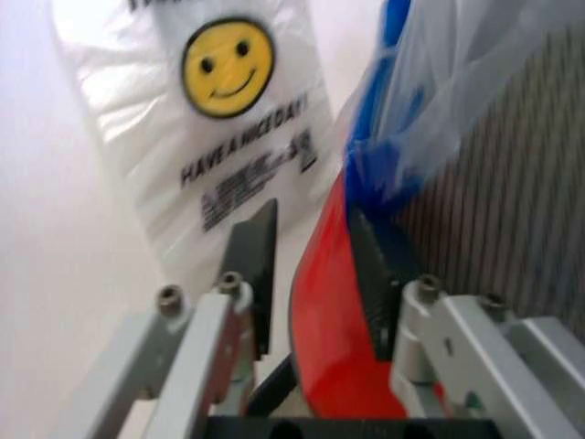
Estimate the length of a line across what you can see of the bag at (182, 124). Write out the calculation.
Physical size ≈ 30.1 cm
Opposite edges: (104, 155), (320, 71)
Size in the image = √((320 - 104)² + (155 - 71)²) = 232 px
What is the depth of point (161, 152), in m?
0.334
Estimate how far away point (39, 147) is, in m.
0.298
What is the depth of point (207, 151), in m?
0.363
